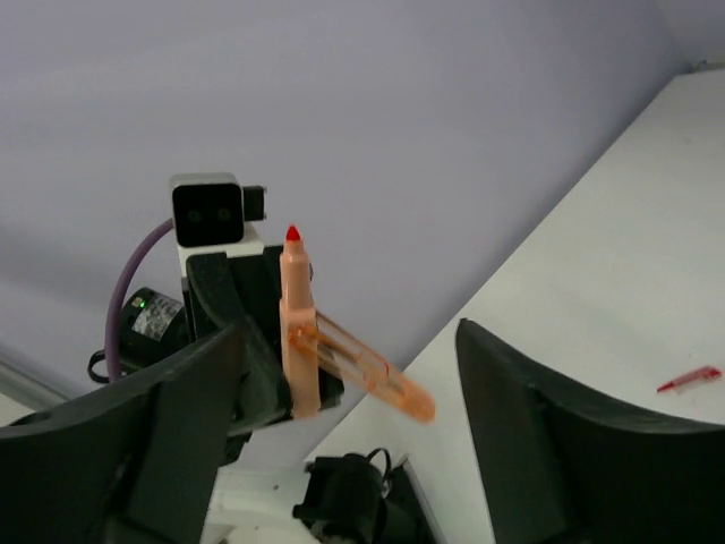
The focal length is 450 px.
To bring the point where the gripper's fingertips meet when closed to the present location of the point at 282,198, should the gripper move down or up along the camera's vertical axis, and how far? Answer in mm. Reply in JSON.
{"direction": "up", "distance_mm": 130}

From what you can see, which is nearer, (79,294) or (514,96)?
(79,294)

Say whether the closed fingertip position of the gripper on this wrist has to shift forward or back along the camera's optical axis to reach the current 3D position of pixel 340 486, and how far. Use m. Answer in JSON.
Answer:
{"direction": "forward", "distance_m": 0.293}

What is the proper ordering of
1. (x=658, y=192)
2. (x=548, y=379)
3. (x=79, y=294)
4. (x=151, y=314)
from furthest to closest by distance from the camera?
(x=79, y=294)
(x=658, y=192)
(x=151, y=314)
(x=548, y=379)

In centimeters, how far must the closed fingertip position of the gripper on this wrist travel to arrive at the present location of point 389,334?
61.1

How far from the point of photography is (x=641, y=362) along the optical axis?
435 mm

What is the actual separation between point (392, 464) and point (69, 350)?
489 mm

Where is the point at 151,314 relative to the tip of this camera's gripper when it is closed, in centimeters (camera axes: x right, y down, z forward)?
(-13.9, 0.7, 15.3)

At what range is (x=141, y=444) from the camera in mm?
82

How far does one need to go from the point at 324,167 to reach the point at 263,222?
0.396 feet

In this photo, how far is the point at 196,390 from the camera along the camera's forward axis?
10.8 cm

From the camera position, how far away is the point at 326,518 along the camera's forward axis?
421 millimetres

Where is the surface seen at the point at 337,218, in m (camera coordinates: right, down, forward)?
(-0.042, -0.086, 0.677)

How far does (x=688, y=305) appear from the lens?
17.13 inches

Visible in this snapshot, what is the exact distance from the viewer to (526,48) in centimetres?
66.5

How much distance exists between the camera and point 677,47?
69.5 cm

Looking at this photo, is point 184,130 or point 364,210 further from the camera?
point 364,210

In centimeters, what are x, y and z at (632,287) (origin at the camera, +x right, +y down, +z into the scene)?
(30.1, 1.3, 49.9)

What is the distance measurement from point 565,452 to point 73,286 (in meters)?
0.697

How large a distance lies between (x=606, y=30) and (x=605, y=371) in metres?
0.542

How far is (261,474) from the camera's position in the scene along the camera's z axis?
48.4 centimetres

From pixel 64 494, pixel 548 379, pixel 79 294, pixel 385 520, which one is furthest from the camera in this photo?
pixel 79 294

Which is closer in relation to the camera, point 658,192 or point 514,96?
point 658,192

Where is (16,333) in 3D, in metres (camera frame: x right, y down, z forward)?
(-0.485, 0.081, 0.616)

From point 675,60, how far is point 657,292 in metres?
0.481

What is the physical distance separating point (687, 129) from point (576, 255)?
8.89 inches

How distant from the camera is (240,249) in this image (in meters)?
0.282
